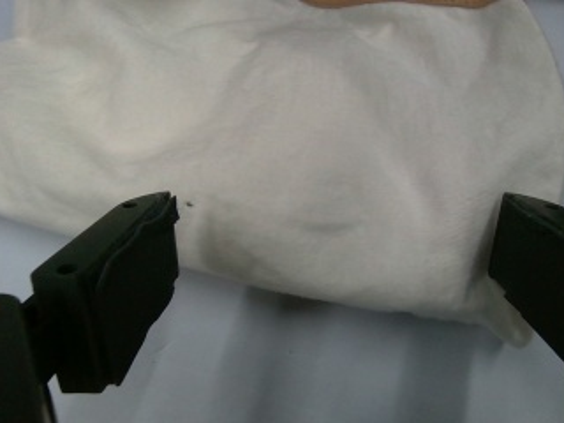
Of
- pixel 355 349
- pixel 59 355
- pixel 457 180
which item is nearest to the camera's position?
pixel 59 355

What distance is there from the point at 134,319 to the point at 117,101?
0.245 feet

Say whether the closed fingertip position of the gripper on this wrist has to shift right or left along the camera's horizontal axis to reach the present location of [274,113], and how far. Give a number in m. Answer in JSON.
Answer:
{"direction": "left", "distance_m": 0.020}

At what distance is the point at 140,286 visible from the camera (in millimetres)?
80

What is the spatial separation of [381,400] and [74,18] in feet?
0.554

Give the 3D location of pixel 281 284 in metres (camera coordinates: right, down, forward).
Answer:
(0.000, 0.020, 0.105)

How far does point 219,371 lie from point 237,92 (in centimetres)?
8.4

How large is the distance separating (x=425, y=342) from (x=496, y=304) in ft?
0.100

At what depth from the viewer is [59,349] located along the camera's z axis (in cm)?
6.6

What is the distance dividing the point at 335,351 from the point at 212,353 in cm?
3.7

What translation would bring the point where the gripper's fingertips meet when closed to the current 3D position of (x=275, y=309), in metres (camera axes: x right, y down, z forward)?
(-0.020, 0.029, 0.010)

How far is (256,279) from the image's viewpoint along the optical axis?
0.107 metres

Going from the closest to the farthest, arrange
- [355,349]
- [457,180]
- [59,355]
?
[59,355] → [457,180] → [355,349]

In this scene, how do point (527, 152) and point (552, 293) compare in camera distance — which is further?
point (527, 152)

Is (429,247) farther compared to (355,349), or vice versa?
(355,349)

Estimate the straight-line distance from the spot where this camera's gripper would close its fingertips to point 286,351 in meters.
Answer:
0.044

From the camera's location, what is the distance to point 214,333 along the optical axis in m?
0.120

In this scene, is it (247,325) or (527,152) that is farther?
(247,325)

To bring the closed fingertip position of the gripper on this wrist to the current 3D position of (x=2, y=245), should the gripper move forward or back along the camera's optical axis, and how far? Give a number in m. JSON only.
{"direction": "forward", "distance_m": 0.032}

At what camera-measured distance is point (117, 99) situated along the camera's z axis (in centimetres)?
12.3

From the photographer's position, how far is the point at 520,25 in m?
0.109

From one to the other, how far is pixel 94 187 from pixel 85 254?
40 mm

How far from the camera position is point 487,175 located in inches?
3.56

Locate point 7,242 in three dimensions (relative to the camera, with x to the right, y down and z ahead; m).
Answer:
(-0.097, 0.011, 0.143)

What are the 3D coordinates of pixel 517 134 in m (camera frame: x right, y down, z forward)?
(0.061, -0.020, 0.095)

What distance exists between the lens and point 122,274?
7.4cm

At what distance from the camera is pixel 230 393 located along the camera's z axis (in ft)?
0.369
